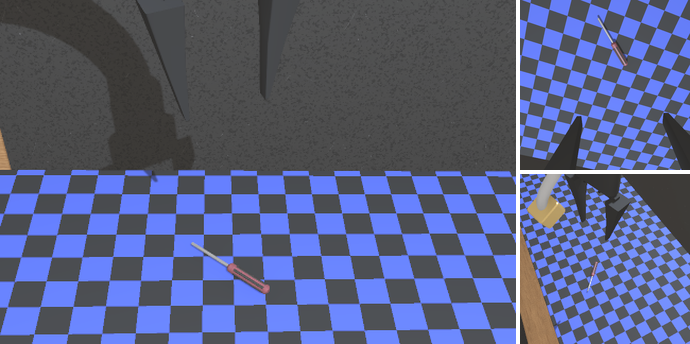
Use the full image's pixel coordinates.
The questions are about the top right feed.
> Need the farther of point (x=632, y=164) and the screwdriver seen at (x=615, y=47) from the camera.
Point (x=632, y=164).
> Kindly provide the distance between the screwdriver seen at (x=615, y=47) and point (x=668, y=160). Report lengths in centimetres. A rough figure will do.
36 centimetres.
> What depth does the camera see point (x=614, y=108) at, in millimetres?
446 millimetres.
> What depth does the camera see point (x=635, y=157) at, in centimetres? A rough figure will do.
52 centimetres.
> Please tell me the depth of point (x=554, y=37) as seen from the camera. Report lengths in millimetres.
369 millimetres.
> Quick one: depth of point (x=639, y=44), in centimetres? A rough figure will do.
38 centimetres.
